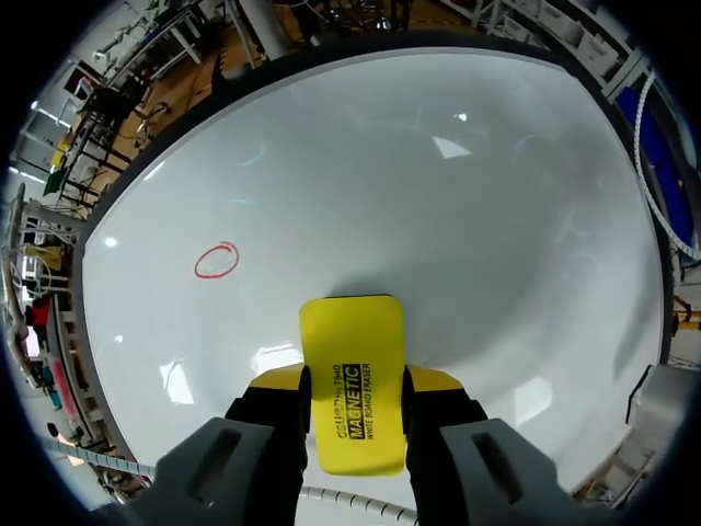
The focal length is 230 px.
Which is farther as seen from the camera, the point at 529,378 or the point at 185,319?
the point at 185,319

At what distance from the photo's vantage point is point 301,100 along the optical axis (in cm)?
15.0

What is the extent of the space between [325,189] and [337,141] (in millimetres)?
38

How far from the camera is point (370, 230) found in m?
0.133

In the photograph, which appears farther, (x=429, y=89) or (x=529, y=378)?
(x=429, y=89)

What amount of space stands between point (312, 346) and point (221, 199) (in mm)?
128

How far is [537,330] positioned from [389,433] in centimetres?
11.5

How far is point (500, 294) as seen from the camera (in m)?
0.122

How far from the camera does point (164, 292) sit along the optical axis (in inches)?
5.79

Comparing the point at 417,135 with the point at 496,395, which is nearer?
the point at 496,395

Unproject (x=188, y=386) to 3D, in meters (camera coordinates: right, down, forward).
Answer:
(-0.140, 0.099, 0.137)

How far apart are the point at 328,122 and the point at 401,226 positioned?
0.096 m

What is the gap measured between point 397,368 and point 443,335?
0.043 meters

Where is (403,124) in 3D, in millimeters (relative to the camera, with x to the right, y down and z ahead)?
(33, -102, 138)

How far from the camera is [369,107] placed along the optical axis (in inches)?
5.61

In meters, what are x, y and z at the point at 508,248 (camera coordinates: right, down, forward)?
(0.097, -0.013, 0.123)

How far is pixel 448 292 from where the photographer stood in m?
0.125

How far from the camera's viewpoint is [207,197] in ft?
0.491

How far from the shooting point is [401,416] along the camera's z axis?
91mm

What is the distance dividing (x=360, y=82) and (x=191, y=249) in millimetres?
192

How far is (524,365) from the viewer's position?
11.4cm
